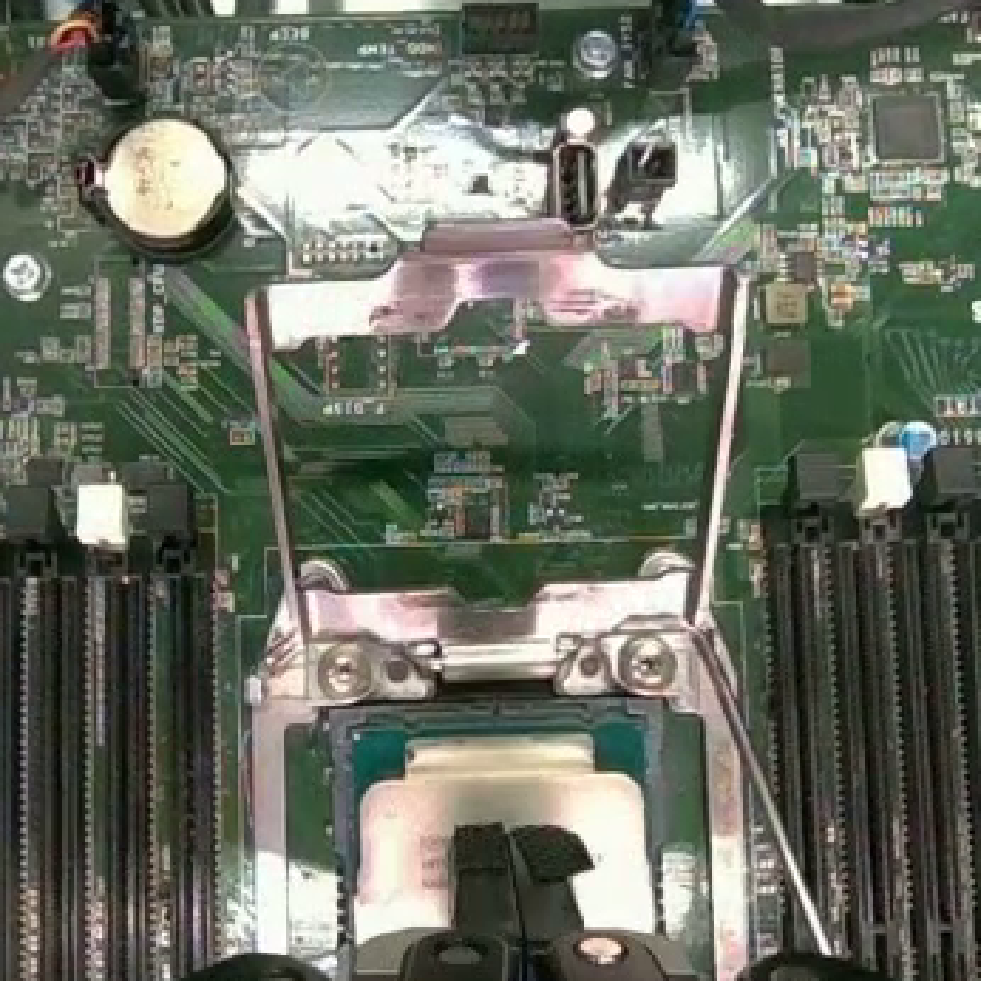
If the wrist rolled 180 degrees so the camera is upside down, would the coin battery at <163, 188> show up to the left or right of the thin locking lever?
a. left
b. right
b.

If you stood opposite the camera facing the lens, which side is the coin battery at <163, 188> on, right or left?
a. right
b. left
a.

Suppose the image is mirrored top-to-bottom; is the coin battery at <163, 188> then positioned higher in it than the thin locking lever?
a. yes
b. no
b.

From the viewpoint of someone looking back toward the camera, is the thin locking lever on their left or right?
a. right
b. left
b.

